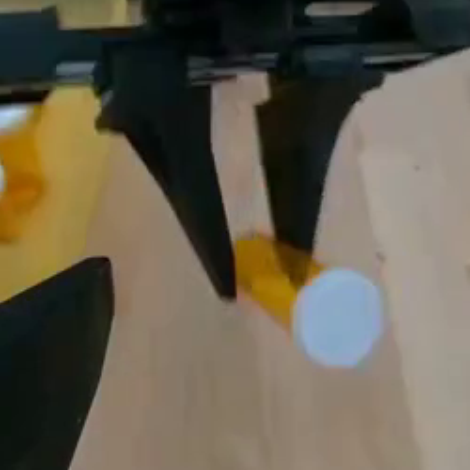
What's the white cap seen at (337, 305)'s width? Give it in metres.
~0.026 m

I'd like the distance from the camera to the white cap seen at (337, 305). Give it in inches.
~6.5 in

